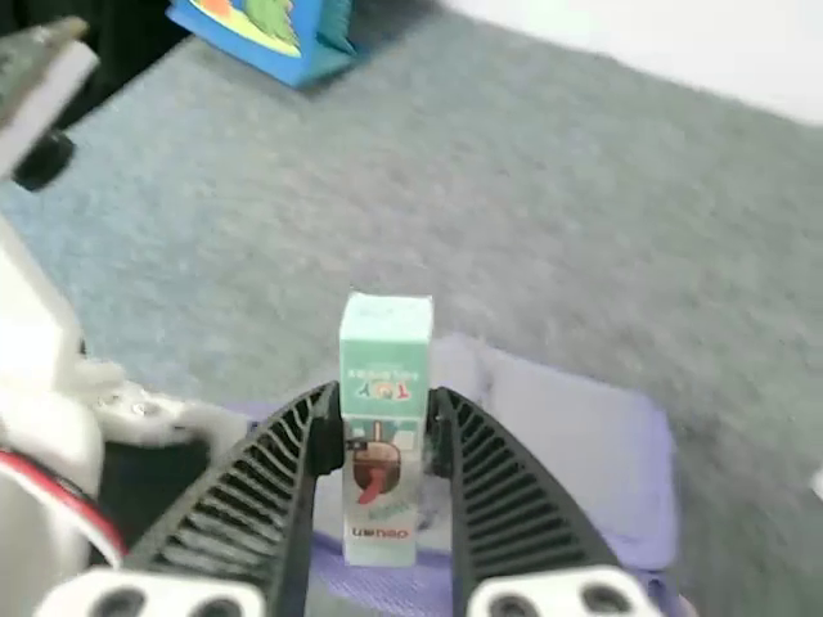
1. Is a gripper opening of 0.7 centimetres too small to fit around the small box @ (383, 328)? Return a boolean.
true
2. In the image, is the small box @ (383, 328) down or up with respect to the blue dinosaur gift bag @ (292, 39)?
down
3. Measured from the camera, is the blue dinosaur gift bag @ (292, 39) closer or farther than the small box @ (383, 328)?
farther
